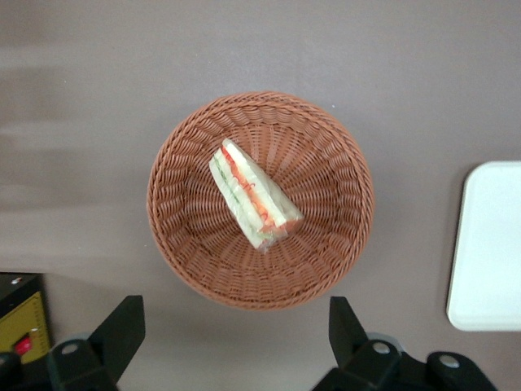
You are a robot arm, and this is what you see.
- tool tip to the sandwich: 20cm
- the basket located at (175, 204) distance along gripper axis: 28cm
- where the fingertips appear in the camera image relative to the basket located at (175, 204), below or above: below
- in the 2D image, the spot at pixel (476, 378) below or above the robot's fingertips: below
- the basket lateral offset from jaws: left 11cm
